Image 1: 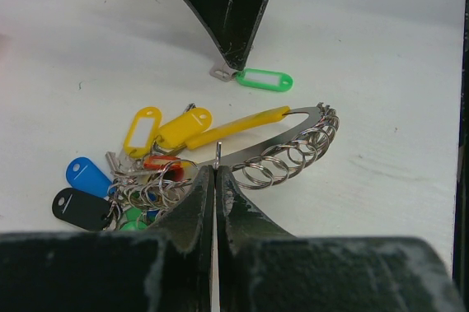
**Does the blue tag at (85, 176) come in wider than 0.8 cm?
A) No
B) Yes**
B

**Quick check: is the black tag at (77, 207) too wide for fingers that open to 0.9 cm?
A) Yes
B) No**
A

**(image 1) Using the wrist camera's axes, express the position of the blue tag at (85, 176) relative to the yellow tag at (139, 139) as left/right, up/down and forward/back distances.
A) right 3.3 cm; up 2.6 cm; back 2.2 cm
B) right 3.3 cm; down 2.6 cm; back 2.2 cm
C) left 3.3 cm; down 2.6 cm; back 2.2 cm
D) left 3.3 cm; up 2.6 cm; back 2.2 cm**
C

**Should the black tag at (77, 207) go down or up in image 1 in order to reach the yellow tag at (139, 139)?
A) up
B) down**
A

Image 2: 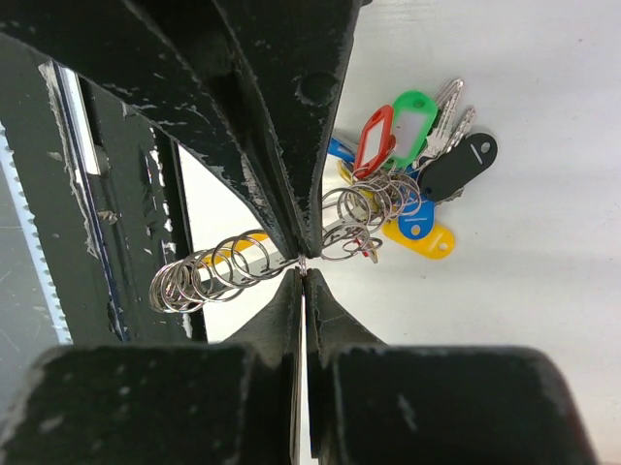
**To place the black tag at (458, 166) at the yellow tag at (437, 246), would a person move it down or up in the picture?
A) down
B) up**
A

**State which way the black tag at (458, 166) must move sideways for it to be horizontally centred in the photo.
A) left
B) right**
A

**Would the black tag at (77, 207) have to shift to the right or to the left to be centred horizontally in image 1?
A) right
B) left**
A

